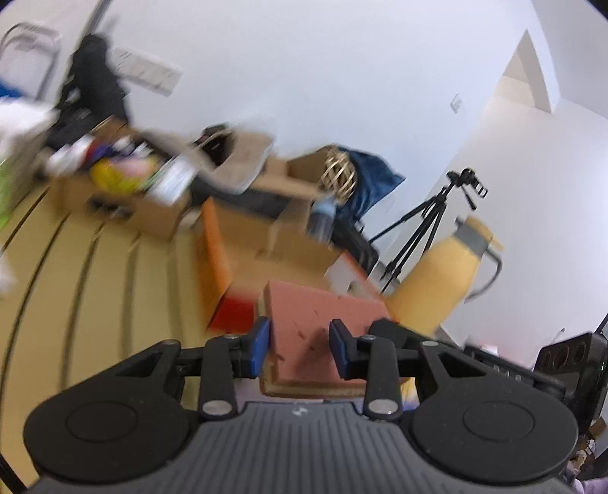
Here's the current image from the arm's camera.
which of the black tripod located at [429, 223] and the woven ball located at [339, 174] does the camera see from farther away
black tripod
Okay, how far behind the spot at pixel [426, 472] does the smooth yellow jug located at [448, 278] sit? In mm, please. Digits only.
500
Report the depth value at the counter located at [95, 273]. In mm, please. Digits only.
257
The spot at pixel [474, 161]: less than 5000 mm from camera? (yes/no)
Yes
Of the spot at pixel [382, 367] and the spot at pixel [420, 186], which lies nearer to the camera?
spot at pixel [382, 367]
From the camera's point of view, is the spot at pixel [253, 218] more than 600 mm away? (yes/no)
No
